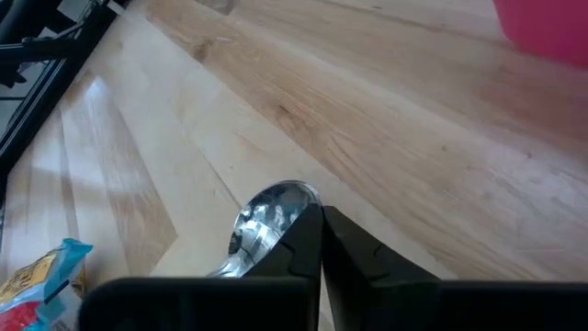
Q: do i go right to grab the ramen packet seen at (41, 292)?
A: no
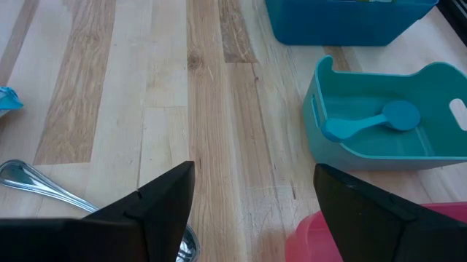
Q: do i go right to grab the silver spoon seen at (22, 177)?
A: no
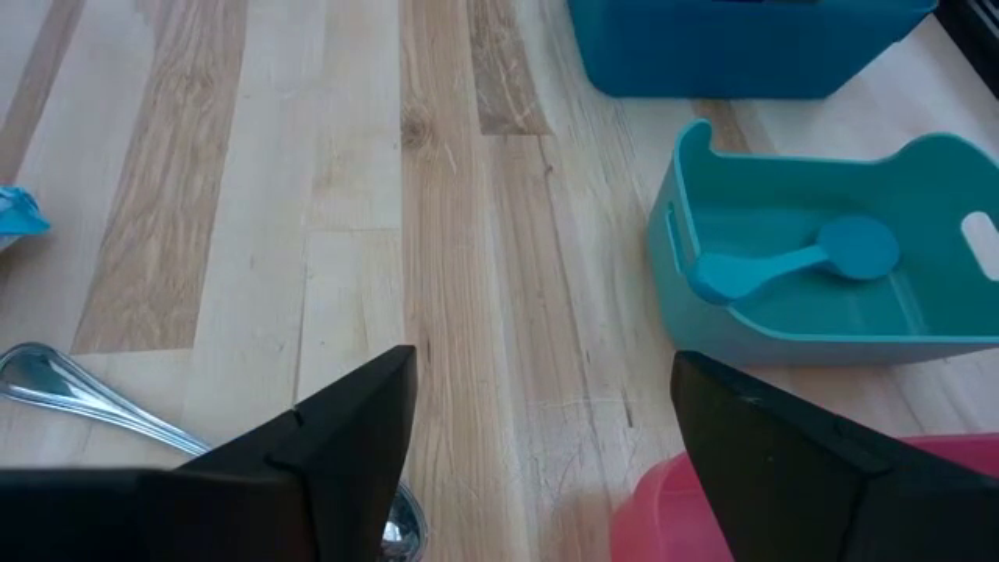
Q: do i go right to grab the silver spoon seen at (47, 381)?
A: no
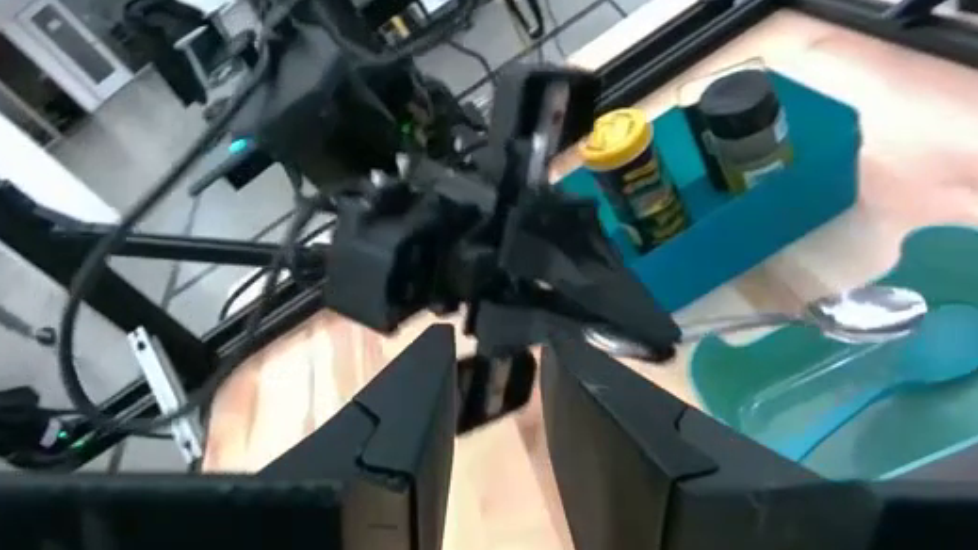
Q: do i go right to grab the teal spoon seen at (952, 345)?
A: yes
